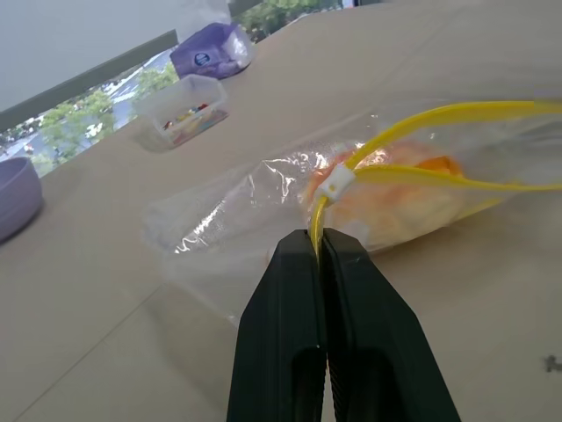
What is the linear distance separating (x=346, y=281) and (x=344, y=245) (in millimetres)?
14

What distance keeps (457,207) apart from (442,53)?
302 millimetres

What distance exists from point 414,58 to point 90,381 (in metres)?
0.452

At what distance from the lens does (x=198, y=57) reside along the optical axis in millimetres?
619

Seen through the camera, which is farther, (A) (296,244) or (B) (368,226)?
(B) (368,226)

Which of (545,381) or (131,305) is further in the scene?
(131,305)

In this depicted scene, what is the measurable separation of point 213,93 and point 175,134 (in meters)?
0.108

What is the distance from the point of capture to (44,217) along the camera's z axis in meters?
0.414

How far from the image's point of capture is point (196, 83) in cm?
53.9

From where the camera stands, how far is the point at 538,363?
0.138m

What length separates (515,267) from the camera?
0.556ft

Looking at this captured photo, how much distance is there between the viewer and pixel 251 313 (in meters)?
0.068

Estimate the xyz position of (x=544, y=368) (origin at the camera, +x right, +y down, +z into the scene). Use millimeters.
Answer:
(105, 63, 136)

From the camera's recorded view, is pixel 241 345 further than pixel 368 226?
No

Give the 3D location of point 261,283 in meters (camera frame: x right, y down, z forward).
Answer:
(-0.004, 0.016, 0.075)

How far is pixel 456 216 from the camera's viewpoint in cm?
19.2

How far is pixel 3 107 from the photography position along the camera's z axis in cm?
64.5
